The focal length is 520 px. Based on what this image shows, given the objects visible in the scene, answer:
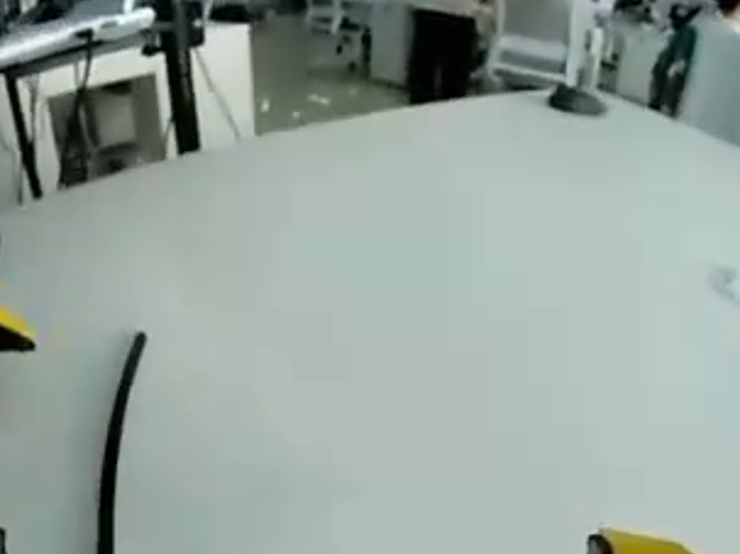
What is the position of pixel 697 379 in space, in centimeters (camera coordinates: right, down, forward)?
(19.0, 5.5, 25.0)

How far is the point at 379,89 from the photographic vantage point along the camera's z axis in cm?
373.8

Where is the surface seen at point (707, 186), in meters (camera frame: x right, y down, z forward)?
(0.413, -0.108, 0.523)

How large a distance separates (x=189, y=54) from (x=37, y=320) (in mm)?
422

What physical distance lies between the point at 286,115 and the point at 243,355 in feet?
10.005

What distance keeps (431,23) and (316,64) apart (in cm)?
153.1

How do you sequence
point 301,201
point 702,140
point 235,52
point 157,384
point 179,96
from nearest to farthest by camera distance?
1. point 157,384
2. point 301,201
3. point 179,96
4. point 702,140
5. point 235,52

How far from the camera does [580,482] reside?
195 millimetres

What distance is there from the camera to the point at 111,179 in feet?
1.436

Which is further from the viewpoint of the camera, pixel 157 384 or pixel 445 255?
pixel 445 255

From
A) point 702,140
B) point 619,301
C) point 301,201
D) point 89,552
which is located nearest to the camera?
point 89,552

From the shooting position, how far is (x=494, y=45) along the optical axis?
8.491ft

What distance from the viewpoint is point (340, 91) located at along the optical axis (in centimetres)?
363.2

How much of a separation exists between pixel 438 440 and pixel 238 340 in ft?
0.374

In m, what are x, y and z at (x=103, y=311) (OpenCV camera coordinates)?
(-0.152, 0.020, 0.270)

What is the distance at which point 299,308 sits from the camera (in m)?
0.285

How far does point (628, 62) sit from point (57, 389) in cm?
531.4

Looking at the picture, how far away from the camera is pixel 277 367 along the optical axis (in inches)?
9.61

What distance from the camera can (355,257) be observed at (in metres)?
0.334

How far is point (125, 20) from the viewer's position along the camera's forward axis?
38.4 centimetres

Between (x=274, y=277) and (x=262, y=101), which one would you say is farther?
(x=262, y=101)

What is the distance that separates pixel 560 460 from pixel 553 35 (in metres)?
2.713

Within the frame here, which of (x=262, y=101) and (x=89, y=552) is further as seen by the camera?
(x=262, y=101)
